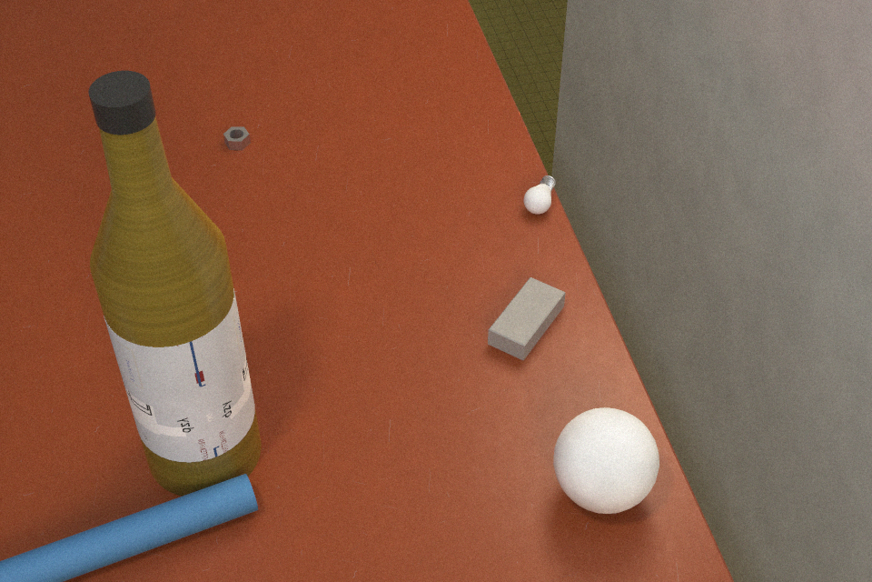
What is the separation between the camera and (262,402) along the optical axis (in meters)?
0.84

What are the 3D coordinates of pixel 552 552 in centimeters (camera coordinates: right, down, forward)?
(7.4, 16.4, 75.9)

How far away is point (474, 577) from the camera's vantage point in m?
0.75

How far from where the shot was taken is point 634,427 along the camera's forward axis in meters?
0.75

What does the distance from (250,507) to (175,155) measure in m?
0.38

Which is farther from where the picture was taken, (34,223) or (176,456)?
(34,223)

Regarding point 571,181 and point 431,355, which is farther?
point 571,181

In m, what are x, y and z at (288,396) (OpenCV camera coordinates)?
(-0.104, 0.074, 0.846)

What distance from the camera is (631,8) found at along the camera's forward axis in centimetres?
131.8

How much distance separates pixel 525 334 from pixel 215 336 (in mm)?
255

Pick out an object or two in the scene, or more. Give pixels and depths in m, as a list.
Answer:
- ball (606, 460): 0.734 m
- block (526, 318): 0.872 m

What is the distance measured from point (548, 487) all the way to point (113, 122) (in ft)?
1.22

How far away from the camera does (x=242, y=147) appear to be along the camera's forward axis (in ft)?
3.37

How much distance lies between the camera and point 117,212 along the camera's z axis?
2.087 ft

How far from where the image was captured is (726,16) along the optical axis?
1.09 meters

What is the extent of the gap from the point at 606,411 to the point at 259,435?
23.2 centimetres

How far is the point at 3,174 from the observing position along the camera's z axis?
1009 millimetres

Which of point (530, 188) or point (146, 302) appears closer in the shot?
point (146, 302)
